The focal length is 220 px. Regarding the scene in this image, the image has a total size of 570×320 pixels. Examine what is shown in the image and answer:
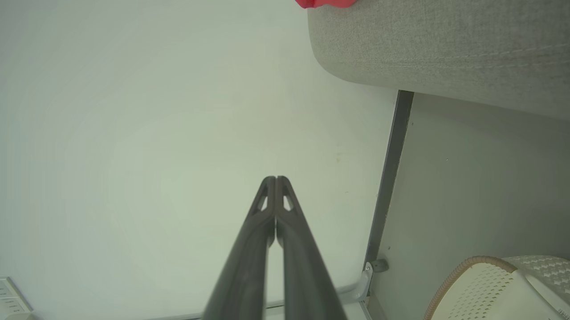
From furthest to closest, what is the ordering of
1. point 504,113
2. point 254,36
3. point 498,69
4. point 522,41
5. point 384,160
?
point 384,160 > point 254,36 > point 504,113 > point 498,69 > point 522,41

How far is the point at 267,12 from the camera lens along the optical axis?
0.476 meters

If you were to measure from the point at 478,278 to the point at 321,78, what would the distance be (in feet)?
1.789

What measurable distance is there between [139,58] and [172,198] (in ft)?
1.231

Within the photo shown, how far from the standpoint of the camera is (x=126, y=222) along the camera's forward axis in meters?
0.648

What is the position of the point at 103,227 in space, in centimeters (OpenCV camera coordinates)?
(-55.4, 15.5, 63.8)

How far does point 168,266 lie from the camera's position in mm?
759

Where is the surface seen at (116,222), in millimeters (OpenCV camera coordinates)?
(-513, 138, 640)

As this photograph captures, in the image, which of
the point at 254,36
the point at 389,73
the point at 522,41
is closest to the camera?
the point at 522,41

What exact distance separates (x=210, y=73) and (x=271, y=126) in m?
0.197

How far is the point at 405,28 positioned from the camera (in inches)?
7.08

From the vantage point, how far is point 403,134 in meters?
0.676

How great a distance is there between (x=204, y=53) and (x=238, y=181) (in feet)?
1.130

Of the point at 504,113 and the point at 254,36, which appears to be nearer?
the point at 504,113

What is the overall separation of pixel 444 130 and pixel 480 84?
45.8 centimetres

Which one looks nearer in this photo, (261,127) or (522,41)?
(522,41)

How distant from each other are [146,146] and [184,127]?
11.2 centimetres

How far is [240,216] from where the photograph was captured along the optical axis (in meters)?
0.705

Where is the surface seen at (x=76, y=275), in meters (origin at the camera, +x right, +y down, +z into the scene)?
(-0.715, 0.338, 0.696)

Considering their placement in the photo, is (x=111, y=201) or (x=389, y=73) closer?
(x=389, y=73)

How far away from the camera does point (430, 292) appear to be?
62.9 cm

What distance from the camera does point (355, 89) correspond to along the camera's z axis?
58.7cm

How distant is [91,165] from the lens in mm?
552
